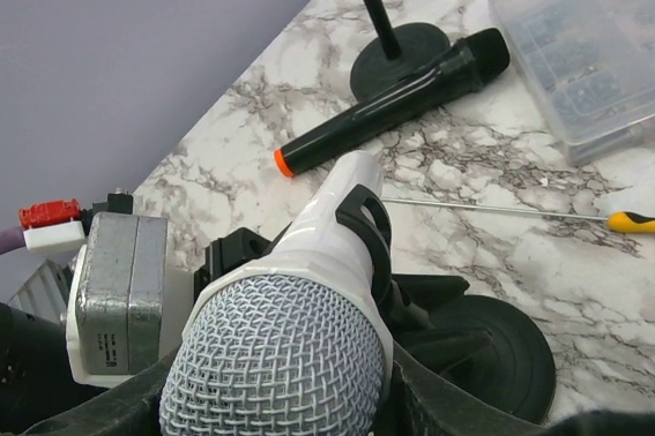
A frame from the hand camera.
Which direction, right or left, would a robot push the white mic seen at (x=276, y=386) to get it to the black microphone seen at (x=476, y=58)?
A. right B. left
A.
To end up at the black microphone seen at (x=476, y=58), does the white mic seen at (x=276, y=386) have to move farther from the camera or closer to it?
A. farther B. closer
A.
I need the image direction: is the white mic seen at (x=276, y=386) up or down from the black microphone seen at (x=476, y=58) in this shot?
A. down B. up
A.
